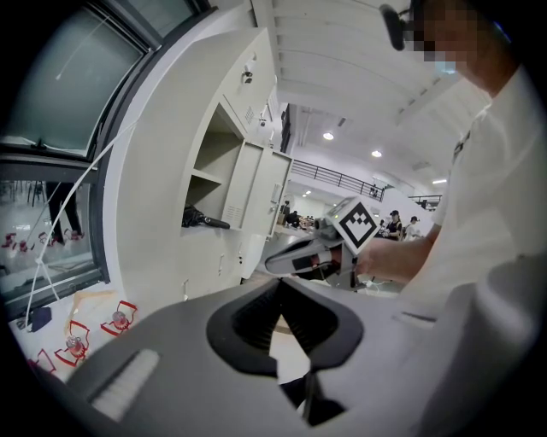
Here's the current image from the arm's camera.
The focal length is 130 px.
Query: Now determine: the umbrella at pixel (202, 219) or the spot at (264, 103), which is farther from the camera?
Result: spot at (264, 103)
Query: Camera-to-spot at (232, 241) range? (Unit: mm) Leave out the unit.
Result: 774
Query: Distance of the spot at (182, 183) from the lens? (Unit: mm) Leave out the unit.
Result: 288
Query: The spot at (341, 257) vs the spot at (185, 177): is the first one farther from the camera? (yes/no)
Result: No
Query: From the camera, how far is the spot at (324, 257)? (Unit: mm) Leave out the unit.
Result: 183
